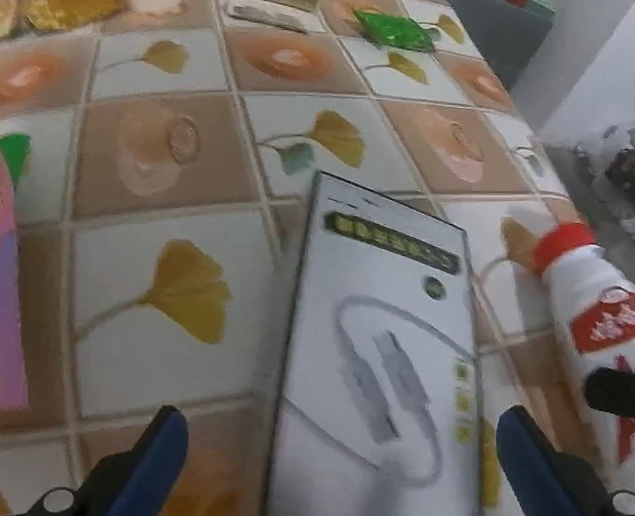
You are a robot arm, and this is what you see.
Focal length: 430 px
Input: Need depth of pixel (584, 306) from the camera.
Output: 185 millimetres
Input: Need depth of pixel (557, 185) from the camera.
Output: 310 millimetres
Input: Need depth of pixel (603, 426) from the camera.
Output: 159 millimetres
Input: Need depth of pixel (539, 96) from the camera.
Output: 1240 millimetres
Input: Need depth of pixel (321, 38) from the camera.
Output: 341 millimetres
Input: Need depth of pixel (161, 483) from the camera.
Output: 86 millimetres
